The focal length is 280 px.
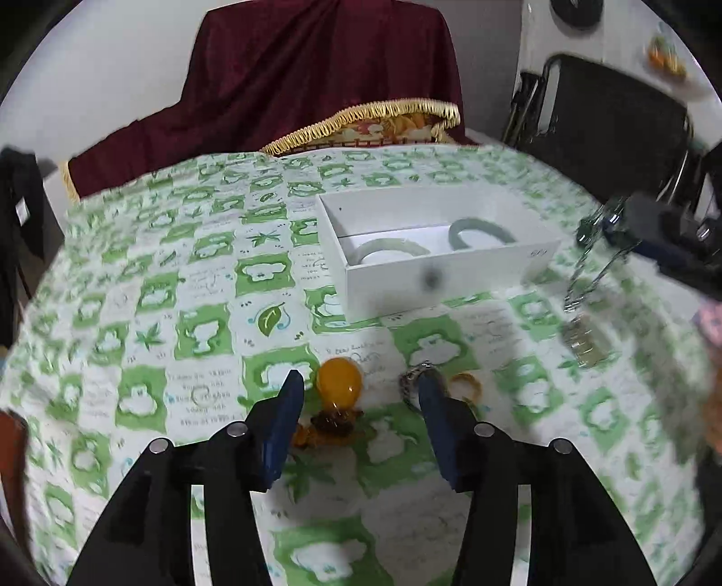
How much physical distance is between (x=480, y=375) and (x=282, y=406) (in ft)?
0.383

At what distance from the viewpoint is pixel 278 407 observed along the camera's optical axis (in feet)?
0.290

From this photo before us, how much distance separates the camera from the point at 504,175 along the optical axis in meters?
0.385

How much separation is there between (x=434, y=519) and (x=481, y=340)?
0.373ft

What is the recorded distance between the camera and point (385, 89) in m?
0.352

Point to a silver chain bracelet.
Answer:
(573, 302)

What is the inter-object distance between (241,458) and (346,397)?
6.8 centimetres

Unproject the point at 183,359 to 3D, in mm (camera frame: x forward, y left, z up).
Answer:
(145, 111, -33)

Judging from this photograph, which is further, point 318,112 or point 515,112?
point 515,112

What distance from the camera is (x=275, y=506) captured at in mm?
98

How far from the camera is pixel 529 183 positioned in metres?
0.375

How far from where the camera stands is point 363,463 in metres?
0.117

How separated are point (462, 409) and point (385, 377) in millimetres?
68

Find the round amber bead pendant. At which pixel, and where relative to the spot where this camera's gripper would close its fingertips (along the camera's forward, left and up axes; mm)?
[340, 382], offset (-1, 10, -2)

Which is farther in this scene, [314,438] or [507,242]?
[507,242]

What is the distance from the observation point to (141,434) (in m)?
0.108

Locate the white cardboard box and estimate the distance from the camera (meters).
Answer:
[433, 275], 0.166 meters

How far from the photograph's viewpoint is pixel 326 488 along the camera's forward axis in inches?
4.23

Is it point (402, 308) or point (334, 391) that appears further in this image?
point (402, 308)

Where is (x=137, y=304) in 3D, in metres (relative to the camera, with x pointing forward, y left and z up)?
(0.173, 0.184, 0.001)
